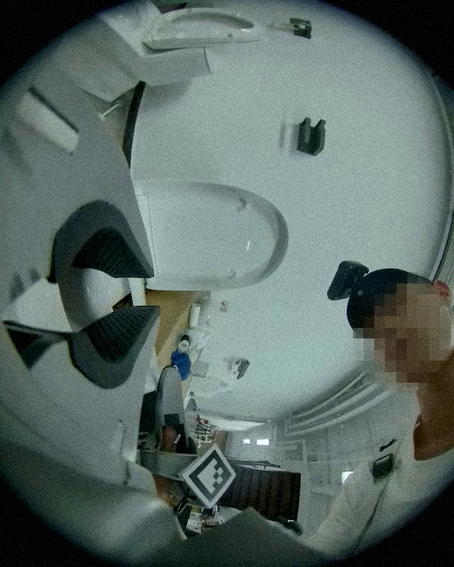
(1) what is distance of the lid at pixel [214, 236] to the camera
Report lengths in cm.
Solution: 44 cm.
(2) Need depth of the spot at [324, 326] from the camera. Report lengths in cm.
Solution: 84 cm.
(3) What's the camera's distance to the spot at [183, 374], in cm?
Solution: 45 cm.
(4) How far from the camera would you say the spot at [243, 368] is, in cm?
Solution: 115 cm.
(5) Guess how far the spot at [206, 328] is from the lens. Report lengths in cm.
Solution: 66 cm.
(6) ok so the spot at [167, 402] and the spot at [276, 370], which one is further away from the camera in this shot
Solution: The spot at [276, 370].
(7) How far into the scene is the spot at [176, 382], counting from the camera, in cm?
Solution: 15 cm.
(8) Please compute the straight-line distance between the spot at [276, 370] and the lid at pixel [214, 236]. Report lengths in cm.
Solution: 139 cm.
